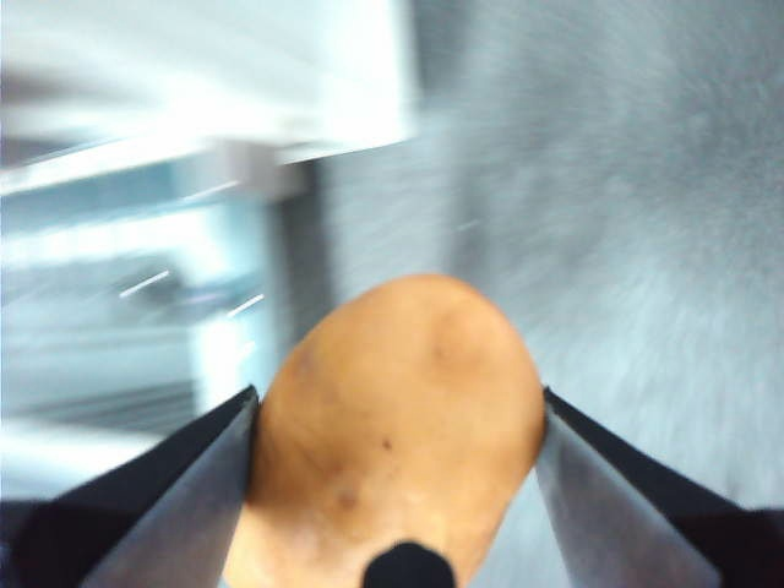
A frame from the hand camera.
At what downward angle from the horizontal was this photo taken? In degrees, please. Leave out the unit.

62

